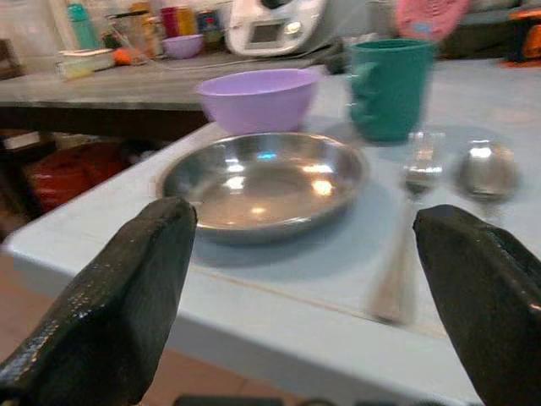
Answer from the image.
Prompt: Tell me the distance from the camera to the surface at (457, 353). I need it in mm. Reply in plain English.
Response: Measured from the camera, the surface at (457, 353) is 80 millimeters away.

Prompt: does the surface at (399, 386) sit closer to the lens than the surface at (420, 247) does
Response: No

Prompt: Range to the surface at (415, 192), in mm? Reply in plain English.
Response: The surface at (415, 192) sits 260 millimeters from the camera.

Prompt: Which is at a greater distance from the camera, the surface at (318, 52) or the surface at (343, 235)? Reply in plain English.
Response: Comparing the surface at (318, 52) with the surface at (343, 235), the object at greater depth is the surface at (318, 52).

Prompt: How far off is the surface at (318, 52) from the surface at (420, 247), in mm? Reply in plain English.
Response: Measured in 3D, the distance from the surface at (420, 247) to the surface at (318, 52) is 914 millimeters.

